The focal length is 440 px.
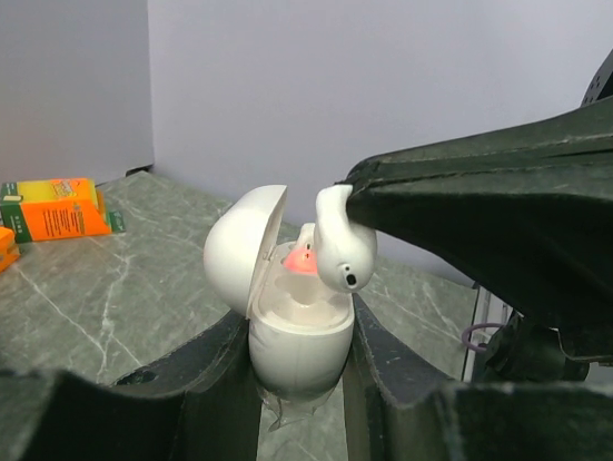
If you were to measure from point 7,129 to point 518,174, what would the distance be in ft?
2.591

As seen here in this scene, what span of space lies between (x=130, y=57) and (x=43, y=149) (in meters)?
0.231

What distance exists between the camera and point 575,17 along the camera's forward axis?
0.547 m

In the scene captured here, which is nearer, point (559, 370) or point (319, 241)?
point (319, 241)

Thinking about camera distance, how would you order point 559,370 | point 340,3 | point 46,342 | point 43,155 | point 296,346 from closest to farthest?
1. point 296,346
2. point 559,370
3. point 46,342
4. point 340,3
5. point 43,155

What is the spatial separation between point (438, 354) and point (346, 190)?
0.543m

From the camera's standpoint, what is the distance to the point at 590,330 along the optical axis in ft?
0.394

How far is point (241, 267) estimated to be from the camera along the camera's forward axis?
0.092 m

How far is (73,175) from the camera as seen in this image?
81.4 centimetres

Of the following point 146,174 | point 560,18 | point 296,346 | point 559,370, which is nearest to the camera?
point 296,346

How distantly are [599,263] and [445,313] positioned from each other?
594 millimetres

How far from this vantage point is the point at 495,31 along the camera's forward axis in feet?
1.942

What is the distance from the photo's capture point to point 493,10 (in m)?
0.582

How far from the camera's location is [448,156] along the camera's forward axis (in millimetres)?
92

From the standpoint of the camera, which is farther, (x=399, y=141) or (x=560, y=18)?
(x=399, y=141)

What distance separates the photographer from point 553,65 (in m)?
0.578

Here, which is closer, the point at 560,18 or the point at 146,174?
the point at 560,18

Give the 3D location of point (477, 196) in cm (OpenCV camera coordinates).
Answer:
(3.5, -0.7, 8.7)

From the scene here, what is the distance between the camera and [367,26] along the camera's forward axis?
662 mm

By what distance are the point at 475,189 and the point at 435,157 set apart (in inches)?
0.44

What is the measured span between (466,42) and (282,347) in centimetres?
64.0

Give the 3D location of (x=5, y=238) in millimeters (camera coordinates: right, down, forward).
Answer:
(-408, 12, 602)

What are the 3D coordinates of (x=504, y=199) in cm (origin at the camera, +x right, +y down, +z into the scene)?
(4.0, -0.6, 8.7)
